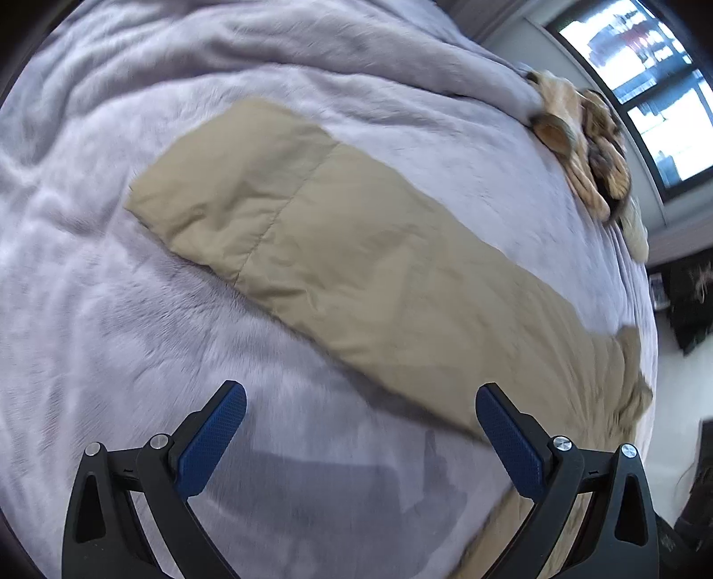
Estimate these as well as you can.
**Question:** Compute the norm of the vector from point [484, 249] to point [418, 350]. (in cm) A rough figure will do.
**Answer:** roughly 11 cm

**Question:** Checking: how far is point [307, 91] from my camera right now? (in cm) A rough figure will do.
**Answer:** The depth is 21 cm.

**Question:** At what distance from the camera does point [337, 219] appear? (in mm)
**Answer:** It's roughly 157 mm from the lens.

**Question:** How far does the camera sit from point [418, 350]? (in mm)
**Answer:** It's about 154 mm away.

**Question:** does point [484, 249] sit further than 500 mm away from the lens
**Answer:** No

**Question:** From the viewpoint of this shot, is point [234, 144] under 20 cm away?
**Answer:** Yes

